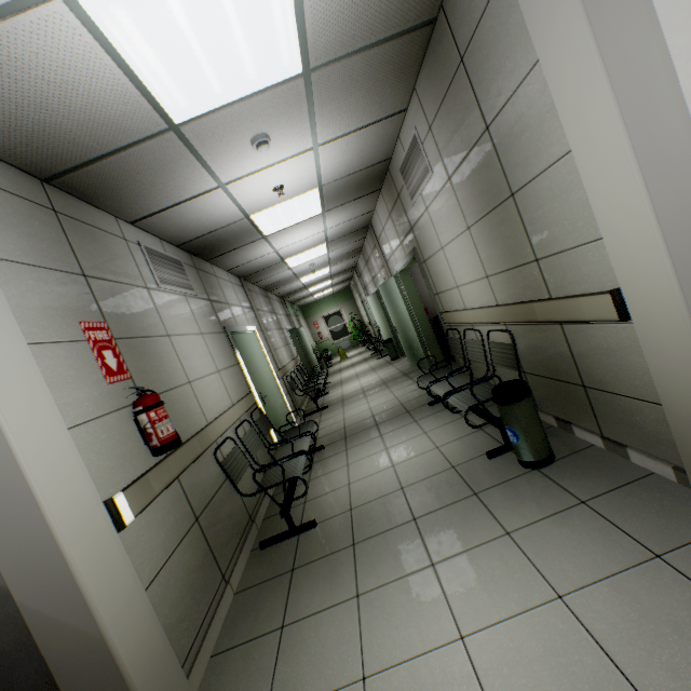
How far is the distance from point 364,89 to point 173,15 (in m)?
1.60

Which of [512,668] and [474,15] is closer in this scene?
[512,668]

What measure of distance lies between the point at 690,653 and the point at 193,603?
97.2 inches

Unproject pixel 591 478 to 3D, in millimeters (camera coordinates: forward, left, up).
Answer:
(2293, -1630, -885)

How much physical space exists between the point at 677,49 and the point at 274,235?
190 inches

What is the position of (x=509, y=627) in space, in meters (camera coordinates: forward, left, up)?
(1.59, -0.75, -1.30)

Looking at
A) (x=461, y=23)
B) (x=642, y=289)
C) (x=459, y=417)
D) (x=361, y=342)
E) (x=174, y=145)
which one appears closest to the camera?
(x=642, y=289)

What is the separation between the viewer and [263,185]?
12.3 ft

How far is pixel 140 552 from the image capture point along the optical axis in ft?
6.44

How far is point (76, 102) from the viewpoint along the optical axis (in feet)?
6.34

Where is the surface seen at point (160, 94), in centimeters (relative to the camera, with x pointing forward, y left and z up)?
(211, 113, 153)

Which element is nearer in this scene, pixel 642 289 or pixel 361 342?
pixel 642 289

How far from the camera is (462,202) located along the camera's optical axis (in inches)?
123

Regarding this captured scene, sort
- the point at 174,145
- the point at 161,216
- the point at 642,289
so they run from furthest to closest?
the point at 161,216
the point at 174,145
the point at 642,289

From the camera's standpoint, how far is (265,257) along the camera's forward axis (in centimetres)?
655

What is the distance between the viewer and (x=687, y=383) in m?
1.67

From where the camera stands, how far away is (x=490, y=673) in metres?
1.44

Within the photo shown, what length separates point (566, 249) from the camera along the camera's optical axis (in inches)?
83.7

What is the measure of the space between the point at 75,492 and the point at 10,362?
0.69 meters

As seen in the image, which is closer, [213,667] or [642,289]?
[642,289]

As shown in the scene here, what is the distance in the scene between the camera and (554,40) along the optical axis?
162 centimetres

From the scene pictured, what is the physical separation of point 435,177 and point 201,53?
2.29 m

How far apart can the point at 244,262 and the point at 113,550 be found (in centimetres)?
530
